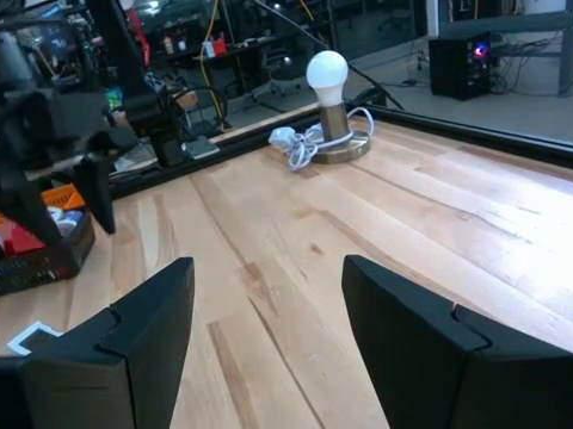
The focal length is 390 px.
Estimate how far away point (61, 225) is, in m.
0.484
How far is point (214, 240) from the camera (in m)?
0.469
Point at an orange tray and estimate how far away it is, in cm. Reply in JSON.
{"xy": [60, 197], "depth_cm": 62.7}
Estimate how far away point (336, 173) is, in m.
0.549
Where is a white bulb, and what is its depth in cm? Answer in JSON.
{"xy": [328, 66], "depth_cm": 57.3}
